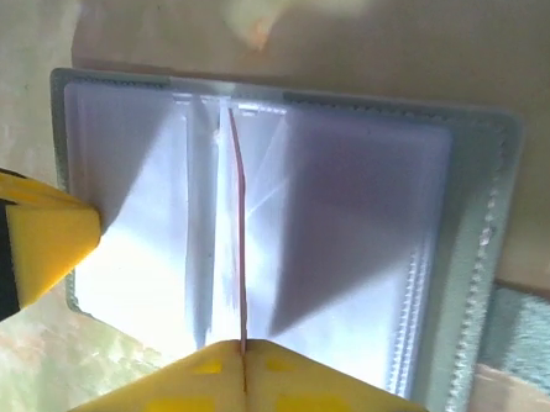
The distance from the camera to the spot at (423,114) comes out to 4.6 inches.
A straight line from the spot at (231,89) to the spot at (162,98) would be 0.9 inches long.
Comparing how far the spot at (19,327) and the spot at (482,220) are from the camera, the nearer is the spot at (482,220).
